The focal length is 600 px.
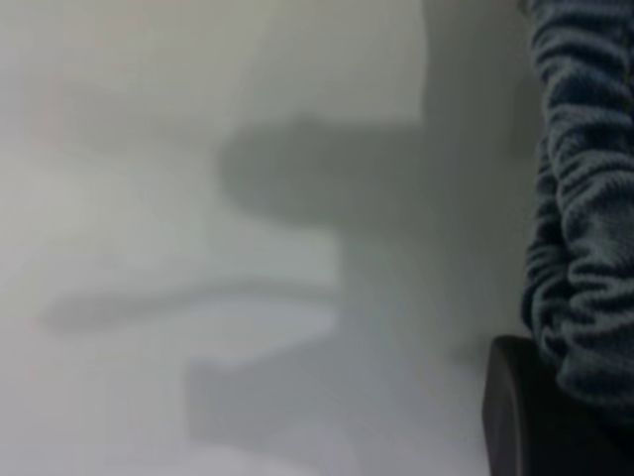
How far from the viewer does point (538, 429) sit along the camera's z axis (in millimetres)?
93

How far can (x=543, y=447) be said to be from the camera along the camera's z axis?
88 mm

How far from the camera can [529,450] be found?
0.290 ft

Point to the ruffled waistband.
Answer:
[583, 197]
